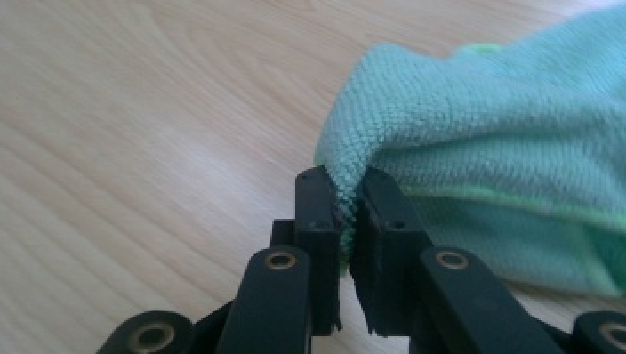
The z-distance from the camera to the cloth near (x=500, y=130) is 112 millimeters.
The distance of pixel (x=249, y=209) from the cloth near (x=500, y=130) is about 105 millimeters.
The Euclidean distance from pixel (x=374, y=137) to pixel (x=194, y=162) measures 110 millimeters.
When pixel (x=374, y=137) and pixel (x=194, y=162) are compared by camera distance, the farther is pixel (x=194, y=162).
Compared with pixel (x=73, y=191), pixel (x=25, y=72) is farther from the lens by 36 millimeters.
